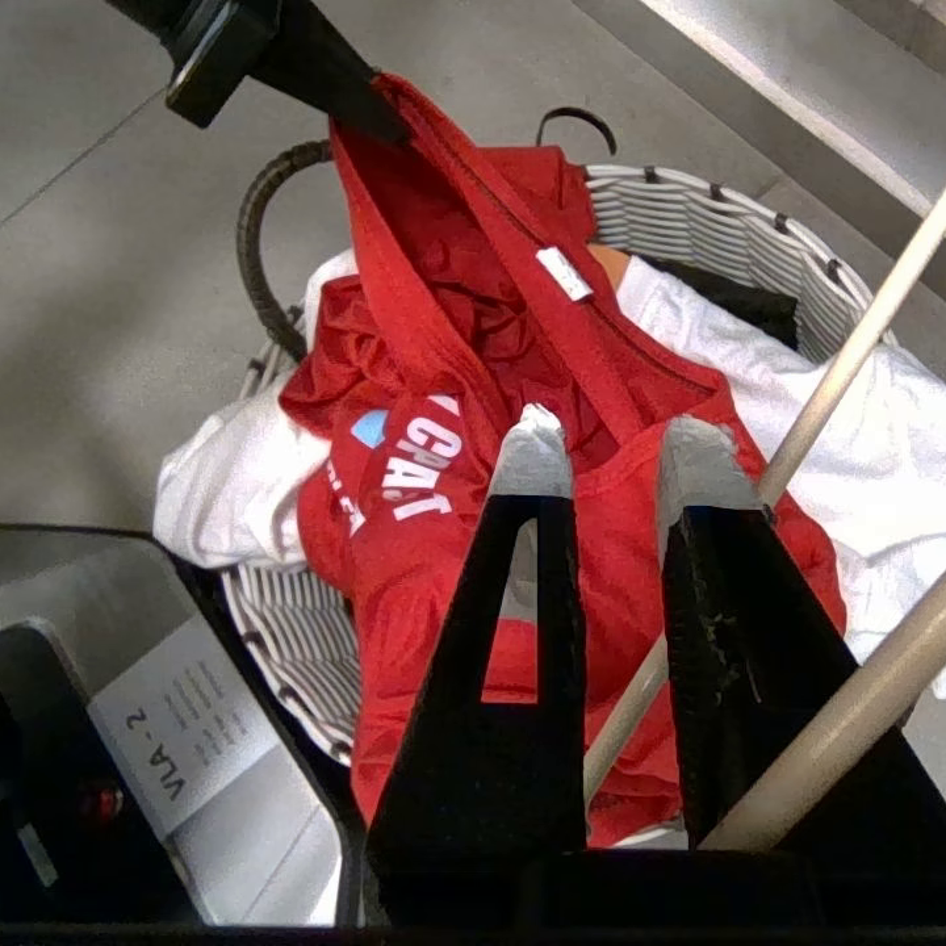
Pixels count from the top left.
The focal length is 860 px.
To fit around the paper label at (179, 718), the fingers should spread 98 millimeters.
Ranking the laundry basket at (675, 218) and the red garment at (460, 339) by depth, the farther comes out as the laundry basket.
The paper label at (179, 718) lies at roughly 528 millimeters from the camera.
